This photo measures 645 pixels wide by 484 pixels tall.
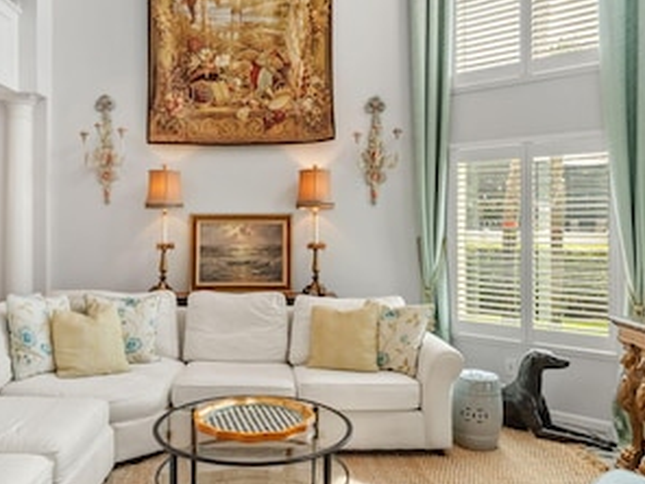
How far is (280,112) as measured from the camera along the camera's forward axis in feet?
15.2

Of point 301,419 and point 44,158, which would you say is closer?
point 301,419

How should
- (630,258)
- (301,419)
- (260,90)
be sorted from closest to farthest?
(301,419), (630,258), (260,90)

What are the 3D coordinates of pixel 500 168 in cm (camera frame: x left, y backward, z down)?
(-123, -449, -52)

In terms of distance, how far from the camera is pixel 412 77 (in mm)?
4671

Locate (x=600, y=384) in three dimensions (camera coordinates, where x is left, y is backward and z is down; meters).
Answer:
(-1.77, -4.16, 0.92)

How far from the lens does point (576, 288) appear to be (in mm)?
4248

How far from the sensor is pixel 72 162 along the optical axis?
4526mm

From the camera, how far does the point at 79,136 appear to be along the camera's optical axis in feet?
14.8

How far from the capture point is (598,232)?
4.17m

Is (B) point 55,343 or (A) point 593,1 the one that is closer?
(B) point 55,343

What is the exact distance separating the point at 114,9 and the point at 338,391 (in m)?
3.26

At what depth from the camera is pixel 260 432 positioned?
97.6 inches

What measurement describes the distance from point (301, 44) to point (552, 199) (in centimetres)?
211

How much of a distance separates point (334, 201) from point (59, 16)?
250 centimetres

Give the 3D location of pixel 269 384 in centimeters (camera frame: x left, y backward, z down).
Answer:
(32, -353, 82)

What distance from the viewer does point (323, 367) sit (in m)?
3.85

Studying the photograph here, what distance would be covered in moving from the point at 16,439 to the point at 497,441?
2678 millimetres

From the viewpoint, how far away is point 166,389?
3.47 metres

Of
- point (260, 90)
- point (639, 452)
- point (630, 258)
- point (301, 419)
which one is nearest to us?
point (301, 419)

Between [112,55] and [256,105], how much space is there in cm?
116

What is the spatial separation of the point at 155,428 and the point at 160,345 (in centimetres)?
146
